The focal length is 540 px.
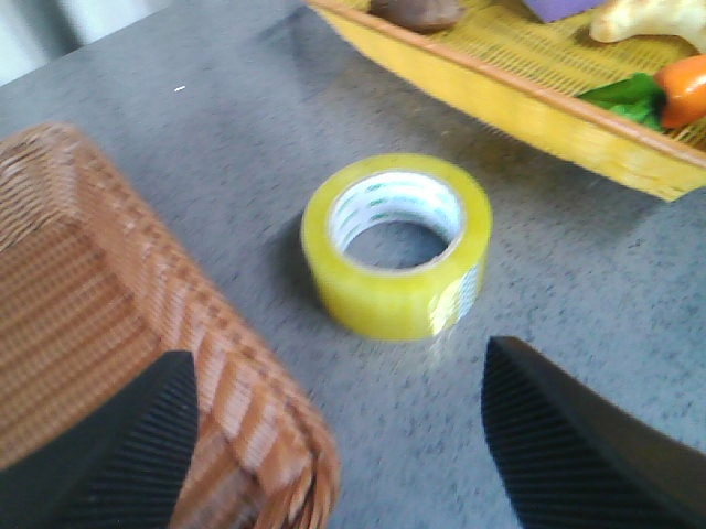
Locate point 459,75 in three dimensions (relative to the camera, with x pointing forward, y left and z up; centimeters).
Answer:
(38.5, -7.5, 11.7)

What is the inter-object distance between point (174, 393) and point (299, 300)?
25.2cm

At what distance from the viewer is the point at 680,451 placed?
72 mm

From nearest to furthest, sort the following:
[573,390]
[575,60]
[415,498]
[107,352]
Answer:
[573,390], [415,498], [107,352], [575,60]

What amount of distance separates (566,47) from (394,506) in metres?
0.383

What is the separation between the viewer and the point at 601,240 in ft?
1.144

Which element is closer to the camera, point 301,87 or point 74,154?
point 74,154

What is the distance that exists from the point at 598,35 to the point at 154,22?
1.479 feet

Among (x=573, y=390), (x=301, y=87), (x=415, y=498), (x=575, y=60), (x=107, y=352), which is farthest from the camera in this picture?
(x=301, y=87)

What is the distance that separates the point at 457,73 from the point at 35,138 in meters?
0.302

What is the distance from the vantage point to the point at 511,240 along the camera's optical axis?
0.359 m

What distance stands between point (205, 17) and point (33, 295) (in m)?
0.365

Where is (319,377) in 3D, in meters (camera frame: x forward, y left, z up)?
(0.319, 0.020, -0.081)

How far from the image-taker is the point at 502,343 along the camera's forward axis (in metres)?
0.107

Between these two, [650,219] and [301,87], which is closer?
[650,219]

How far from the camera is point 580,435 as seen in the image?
3.08 inches

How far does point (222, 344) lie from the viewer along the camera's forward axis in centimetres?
27.2

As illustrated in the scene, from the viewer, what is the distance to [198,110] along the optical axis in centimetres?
49.2

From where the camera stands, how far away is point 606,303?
0.321 metres

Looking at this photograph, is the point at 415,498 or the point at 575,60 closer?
the point at 415,498

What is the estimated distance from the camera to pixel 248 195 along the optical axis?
1.371 ft

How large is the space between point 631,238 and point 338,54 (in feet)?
1.027

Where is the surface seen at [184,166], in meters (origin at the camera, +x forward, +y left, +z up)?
(0.447, 0.139, 0.060)
